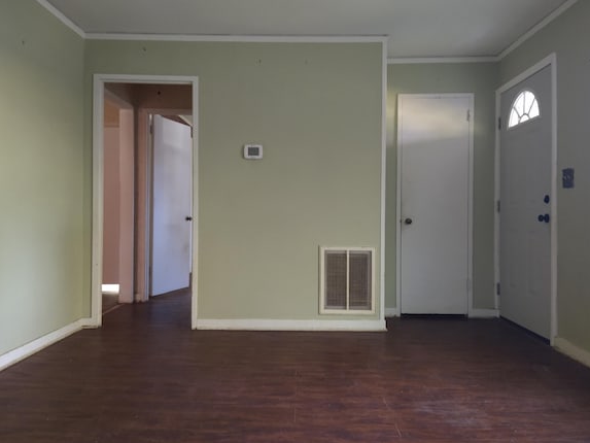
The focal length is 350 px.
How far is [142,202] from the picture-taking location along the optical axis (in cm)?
392

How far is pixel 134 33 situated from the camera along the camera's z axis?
2916mm

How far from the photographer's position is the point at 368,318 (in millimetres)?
3000

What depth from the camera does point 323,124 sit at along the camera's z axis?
296 centimetres

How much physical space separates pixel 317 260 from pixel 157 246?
209 centimetres

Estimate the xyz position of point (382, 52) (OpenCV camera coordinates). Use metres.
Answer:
(0.75, -1.44, 2.93)

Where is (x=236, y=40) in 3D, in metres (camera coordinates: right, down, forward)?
(-0.50, -1.54, 2.94)

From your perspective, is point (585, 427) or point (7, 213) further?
point (7, 213)

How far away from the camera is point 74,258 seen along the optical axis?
289 centimetres

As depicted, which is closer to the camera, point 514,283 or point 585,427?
point 585,427

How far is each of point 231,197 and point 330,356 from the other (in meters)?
1.50

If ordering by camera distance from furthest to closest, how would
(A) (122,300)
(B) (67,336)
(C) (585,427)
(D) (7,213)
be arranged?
(A) (122,300) → (B) (67,336) → (D) (7,213) → (C) (585,427)

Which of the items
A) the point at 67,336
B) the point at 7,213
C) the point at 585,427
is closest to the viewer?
the point at 585,427

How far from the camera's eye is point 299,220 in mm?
2997

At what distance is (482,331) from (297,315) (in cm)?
161

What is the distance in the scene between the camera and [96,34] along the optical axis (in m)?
2.93

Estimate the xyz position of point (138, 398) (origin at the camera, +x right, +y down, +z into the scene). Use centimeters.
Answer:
(-85, 95, 190)

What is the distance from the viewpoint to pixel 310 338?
111 inches

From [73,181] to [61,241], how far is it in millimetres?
505

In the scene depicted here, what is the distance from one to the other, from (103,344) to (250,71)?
2.48 metres

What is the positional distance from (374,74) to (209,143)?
1.53 metres

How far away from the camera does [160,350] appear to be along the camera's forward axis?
2553mm

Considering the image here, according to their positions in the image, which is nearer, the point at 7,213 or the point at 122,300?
the point at 7,213
